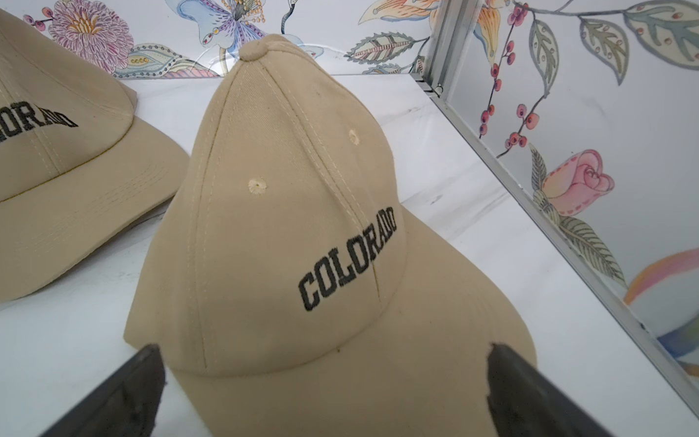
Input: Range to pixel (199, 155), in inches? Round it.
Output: 6 inches.
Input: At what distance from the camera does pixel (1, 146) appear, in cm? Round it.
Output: 19 centimeters.
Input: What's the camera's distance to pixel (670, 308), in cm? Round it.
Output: 29 centimeters.
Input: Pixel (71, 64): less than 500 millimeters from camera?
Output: Yes.
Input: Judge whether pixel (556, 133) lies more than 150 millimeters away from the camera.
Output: Yes.
